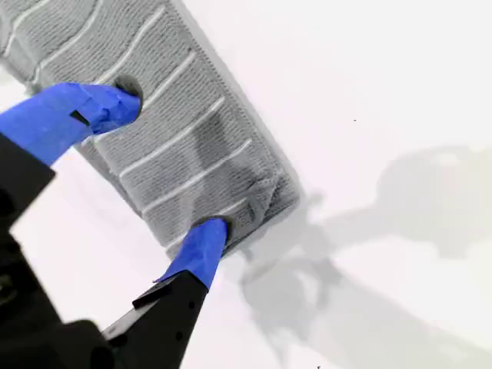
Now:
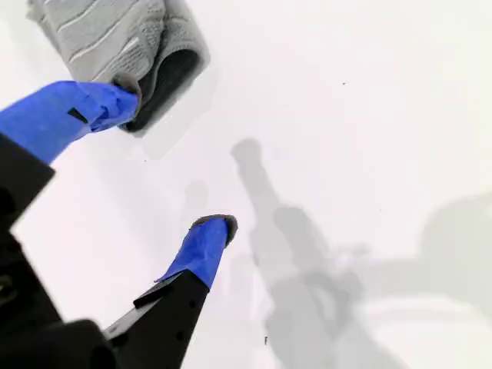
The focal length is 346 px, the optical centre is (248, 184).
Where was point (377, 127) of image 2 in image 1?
[399, 149]
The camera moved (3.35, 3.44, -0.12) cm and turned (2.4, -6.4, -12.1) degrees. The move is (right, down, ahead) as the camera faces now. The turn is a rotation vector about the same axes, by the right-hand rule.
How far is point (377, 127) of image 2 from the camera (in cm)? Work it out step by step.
Match in image 1: (399, 149)
Lens distortion: small
With the camera's turn undone = (399, 149) rotated by (-2.4, 6.4, 12.1) degrees = (450, 200)
Disparity in x = 450 - 377 = 73 px
Pixels from centre = 450 - 248 = 202 px
Depth = (focal length · move right - pixels from centre · move ahead) / disparity = (346 · 3.35 - 202 · (-0.12)) / 73 = (1159.1 - (-24.24)) / 73 = 1183.34 / 73 = 16.2 cm
